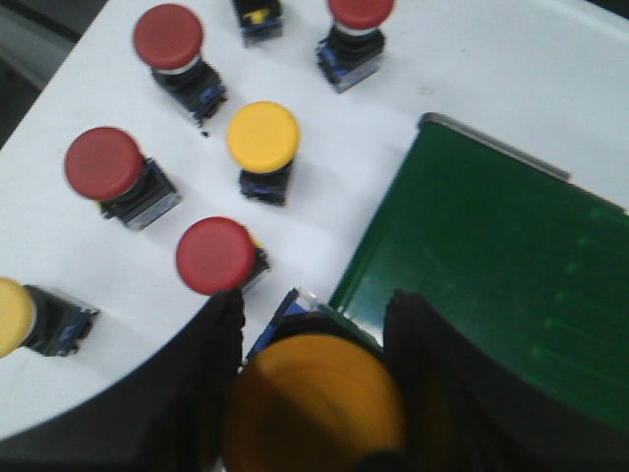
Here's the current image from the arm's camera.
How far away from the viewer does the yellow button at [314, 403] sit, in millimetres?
97 millimetres

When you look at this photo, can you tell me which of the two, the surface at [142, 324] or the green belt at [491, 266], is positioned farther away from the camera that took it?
The surface at [142, 324]

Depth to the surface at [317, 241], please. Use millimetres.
311 millimetres

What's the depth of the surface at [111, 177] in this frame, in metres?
0.241 metres

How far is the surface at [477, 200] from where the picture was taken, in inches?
9.8 inches

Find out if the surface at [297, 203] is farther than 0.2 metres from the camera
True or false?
True

